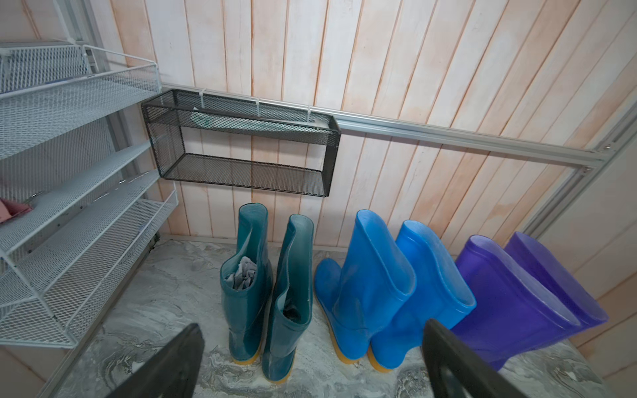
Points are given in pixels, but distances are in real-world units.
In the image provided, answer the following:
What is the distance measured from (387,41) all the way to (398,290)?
0.448 m

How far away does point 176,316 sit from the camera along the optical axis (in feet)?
1.564

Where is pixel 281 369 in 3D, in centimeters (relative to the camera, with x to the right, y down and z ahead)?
(-5.3, 26.0, 37.5)

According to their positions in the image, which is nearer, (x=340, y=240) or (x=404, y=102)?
(x=404, y=102)

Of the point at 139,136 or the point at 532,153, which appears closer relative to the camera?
the point at 139,136

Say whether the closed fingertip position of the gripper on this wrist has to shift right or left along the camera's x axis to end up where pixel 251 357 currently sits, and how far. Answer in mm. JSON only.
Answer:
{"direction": "left", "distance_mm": 113}

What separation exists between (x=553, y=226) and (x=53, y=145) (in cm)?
122.3

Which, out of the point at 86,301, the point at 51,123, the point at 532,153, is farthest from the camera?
the point at 532,153

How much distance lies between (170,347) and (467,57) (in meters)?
0.643

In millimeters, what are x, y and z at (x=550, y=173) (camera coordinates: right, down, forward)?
(681, -80, 637)

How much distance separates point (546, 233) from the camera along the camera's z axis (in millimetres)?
698

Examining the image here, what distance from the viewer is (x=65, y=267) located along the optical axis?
28.3 cm

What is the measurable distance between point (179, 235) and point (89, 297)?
35.6 centimetres

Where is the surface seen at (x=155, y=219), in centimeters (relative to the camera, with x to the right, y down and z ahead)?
(-35.1, 3.3, 49.7)

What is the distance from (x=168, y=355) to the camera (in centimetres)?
7.5

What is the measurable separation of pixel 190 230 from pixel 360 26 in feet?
2.115

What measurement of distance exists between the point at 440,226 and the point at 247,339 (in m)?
0.641

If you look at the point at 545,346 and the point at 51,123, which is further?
the point at 545,346

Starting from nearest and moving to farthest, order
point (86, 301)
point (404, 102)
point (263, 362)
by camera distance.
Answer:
1. point (86, 301)
2. point (263, 362)
3. point (404, 102)

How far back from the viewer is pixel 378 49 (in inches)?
18.10

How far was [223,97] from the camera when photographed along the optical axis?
0.454m

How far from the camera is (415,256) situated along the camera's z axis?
1.250 feet

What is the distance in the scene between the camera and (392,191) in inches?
25.34

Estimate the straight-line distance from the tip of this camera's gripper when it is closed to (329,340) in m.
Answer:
0.452

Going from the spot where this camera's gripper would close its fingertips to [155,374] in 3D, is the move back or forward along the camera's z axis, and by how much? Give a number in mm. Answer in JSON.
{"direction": "back", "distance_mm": 28}

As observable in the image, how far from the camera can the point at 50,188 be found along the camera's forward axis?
36.9cm

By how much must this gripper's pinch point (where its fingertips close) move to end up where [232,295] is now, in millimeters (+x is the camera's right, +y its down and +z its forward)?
(-94, 51, 167)
